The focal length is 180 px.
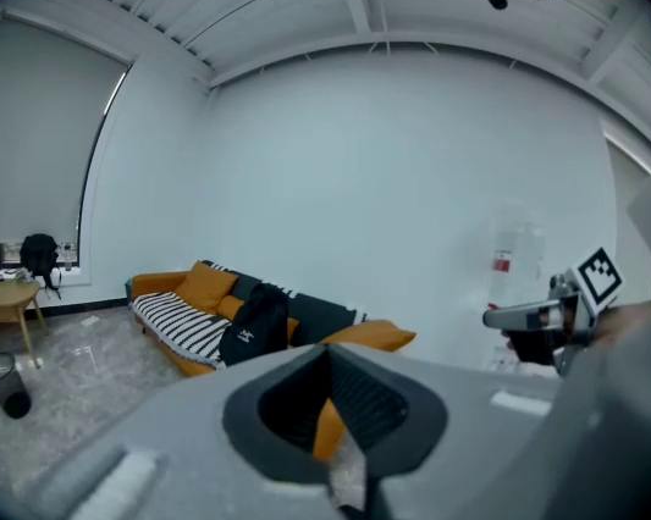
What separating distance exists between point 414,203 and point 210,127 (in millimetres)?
2387

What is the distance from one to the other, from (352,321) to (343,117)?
156.0cm

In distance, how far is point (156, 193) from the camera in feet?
5.165

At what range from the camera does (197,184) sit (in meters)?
1.701

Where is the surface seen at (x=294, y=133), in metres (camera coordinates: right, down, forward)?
(-0.255, -1.085, 1.377)

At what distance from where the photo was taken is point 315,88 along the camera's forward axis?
1.331 meters

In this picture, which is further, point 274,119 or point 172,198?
point 172,198

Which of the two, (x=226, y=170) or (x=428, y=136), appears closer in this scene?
(x=428, y=136)

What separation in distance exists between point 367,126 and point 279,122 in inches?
31.97

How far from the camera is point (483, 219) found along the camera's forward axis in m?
0.998

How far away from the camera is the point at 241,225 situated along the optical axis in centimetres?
150.8

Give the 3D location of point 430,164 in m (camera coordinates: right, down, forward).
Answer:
(0.728, -0.655, 1.092)

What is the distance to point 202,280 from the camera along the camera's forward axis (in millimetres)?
1407

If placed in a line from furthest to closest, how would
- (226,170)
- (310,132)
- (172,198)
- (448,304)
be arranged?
1. (172,198)
2. (226,170)
3. (310,132)
4. (448,304)

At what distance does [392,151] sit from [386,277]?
888 mm

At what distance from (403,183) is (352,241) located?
52.9 centimetres

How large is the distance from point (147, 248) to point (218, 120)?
5.685 feet

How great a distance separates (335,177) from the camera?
127.7cm

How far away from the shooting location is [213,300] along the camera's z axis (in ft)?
4.253

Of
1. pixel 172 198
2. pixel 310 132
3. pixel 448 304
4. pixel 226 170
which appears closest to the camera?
pixel 448 304

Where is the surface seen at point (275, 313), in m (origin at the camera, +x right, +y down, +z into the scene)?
(-0.225, 0.242, 0.800)

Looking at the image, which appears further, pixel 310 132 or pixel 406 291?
pixel 310 132

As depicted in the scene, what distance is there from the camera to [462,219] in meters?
1.040
